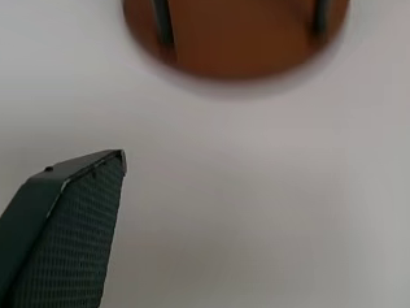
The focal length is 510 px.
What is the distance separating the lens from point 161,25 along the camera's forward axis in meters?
0.209

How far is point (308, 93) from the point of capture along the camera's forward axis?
0.211 m

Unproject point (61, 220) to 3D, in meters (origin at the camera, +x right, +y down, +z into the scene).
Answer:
(-0.020, 0.009, 0.074)

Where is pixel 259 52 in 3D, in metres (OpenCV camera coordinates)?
(0.023, -0.044, 0.216)

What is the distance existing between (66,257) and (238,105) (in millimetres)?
142

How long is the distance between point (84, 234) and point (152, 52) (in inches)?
5.93

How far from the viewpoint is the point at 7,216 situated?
0.239 ft

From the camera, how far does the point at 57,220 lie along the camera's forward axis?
0.073 m

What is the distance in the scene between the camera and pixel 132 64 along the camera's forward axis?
0.742 ft

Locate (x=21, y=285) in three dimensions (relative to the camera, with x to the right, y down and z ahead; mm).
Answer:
(-22, 16, 65)

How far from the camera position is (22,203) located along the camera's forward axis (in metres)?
0.075

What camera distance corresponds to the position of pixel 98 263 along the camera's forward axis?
0.091 m

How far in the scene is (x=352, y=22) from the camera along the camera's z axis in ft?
0.739

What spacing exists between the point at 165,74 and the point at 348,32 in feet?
0.276

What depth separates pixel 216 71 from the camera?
214mm
